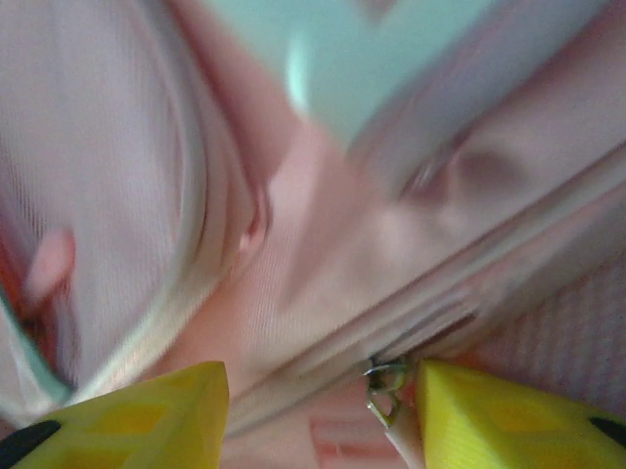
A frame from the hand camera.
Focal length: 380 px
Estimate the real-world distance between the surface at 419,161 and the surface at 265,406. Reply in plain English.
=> They're about 7.5 centimetres apart.
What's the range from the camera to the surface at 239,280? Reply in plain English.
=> It's roughly 9.6 centimetres from the lens.
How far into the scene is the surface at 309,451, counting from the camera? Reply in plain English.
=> The surface at 309,451 sits about 10.7 centimetres away.
